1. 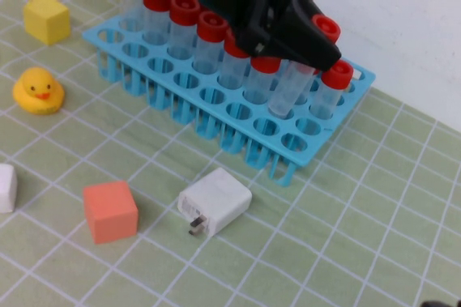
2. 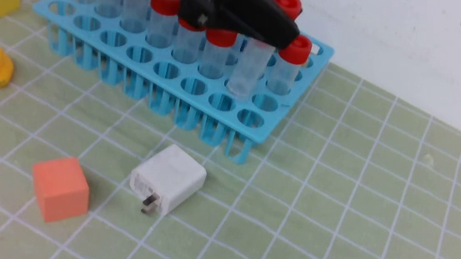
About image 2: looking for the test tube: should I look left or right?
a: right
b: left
b

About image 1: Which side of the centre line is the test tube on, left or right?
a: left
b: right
b

